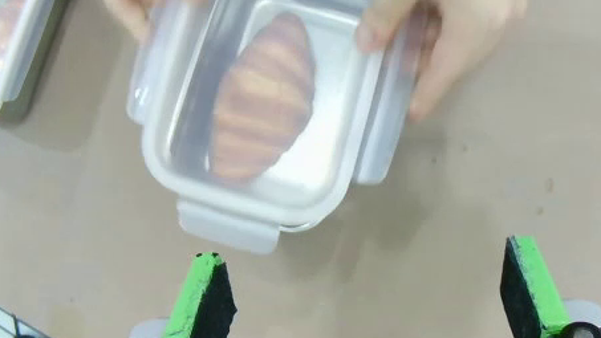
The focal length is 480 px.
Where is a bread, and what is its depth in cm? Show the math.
Position in the image: (264, 101)
Endpoints: (217, 91), (312, 103)
Apparent span = sqrt((312 - 217)**2 + (103 - 91)**2) = 96 px
Physical span ~ 6.6 cm
Distance from the camera = focal length * physical span / apparent span = 480 * 6.6 / 96 = 33.0 cm
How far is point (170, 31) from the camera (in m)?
0.275
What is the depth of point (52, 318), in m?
0.383
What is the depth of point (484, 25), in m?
0.230
